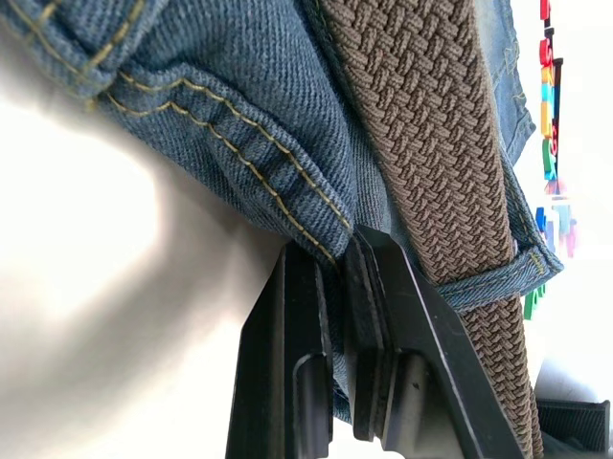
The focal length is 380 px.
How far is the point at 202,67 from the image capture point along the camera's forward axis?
6.4cm

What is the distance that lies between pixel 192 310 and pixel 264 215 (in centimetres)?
3.1

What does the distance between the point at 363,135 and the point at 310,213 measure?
33mm

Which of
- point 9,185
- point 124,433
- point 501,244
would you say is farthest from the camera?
point 501,244

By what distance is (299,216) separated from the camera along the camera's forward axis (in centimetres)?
7.4

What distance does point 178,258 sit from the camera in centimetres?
8.5

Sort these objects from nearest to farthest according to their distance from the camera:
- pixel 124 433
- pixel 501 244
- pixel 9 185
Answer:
1. pixel 9 185
2. pixel 124 433
3. pixel 501 244

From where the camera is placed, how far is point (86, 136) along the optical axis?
0.067m

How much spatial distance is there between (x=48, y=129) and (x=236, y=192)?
1.37 inches

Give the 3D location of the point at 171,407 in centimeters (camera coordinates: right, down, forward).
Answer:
(-3.2, 4.3, 8.9)

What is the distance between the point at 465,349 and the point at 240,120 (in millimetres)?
55

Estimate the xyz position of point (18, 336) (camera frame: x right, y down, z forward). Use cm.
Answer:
(-5.1, 1.9, 6.5)

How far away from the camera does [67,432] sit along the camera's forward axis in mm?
72

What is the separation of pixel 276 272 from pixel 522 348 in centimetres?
10.0

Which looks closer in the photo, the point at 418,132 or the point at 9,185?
the point at 9,185

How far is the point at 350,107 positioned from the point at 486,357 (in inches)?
3.86

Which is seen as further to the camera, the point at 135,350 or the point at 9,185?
the point at 135,350

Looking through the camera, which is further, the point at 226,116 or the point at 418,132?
the point at 418,132

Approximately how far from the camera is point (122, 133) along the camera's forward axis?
0.071m

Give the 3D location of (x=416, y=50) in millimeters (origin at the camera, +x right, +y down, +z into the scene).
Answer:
(22, -36, 76)

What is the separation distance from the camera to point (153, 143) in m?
0.071

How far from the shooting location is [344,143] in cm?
7.7

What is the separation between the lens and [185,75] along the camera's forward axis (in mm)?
63
